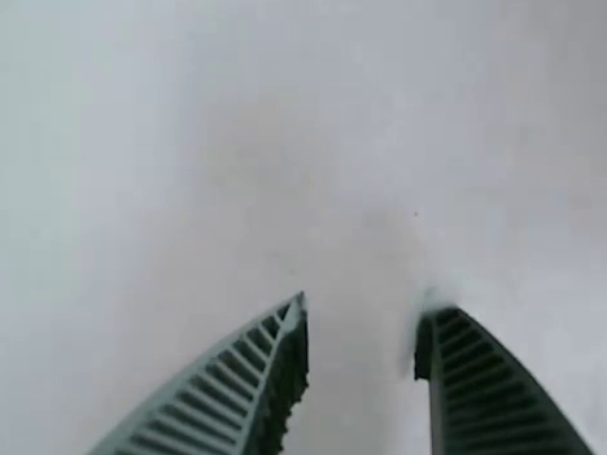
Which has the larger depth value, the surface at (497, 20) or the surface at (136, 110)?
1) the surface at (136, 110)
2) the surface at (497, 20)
1
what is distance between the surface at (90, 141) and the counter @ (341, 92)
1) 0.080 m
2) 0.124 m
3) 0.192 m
1
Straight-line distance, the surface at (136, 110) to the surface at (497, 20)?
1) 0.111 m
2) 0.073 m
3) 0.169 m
1
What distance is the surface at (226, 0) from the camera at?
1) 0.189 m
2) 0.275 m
1
